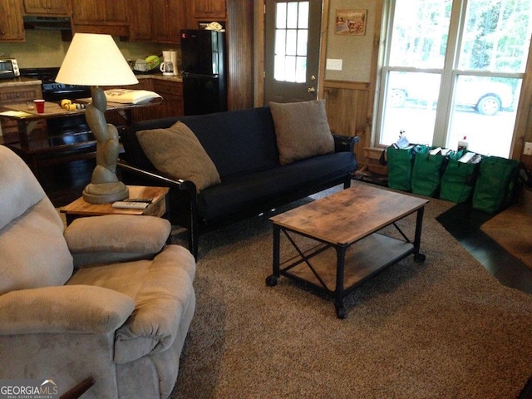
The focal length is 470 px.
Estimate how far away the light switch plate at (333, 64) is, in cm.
507.4
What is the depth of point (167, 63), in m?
6.566
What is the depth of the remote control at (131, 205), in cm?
257.8
